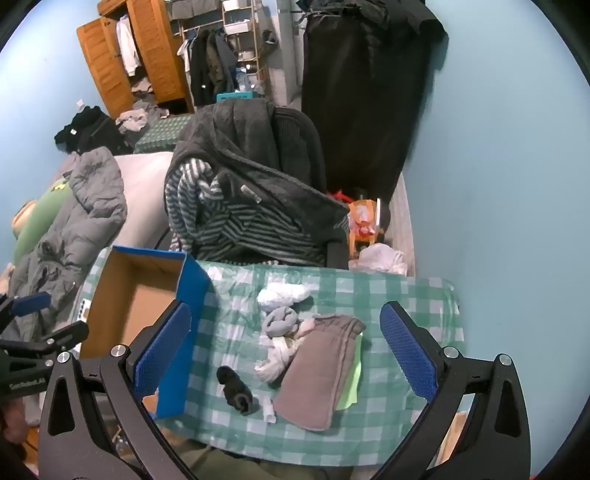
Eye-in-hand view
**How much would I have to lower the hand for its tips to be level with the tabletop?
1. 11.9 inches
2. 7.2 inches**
1. 11.9 inches

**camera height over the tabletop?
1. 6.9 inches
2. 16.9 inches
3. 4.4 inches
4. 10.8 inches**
2. 16.9 inches

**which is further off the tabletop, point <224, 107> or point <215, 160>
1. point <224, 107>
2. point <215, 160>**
1. point <224, 107>

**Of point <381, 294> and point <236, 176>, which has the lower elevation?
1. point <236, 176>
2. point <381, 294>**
2. point <381, 294>

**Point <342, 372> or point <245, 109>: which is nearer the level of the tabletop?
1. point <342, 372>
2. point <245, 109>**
1. point <342, 372>

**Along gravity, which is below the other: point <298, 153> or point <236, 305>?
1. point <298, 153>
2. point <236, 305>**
2. point <236, 305>

